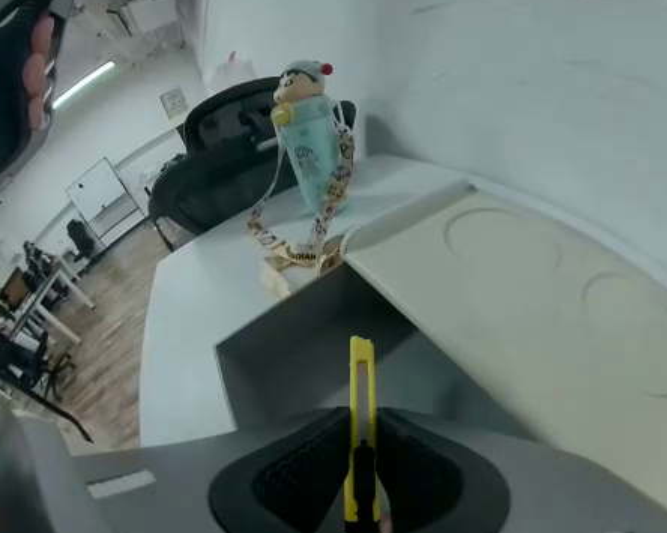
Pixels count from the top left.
From where this photo was taken, how far away is the cartoon-figure bottle? No need to be exact. Tell me briefly.
The depth of the cartoon-figure bottle is 269 millimeters.

How far apart, point to point, are the surface at 283,409 and the surface at 188,228? No need to be exact. Use a full sentence.
In the real scene, the surface at 283,409 and the surface at 188,228 are separated by 487 millimeters, point to point.

Does the open grey box at 287,343 lie beyond 370 millimeters of the camera? Return a boolean.
False

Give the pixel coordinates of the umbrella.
I'd need a view that shows the umbrella, and this one doesn't.

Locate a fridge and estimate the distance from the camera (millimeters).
I'd need a view that shows the fridge, and this one doesn't.

How far from the camera would you say the surface at 215,281 is? No need to be exact. Use a full sentence.
Looking through the camera, the surface at 215,281 is about 310 millimeters away.

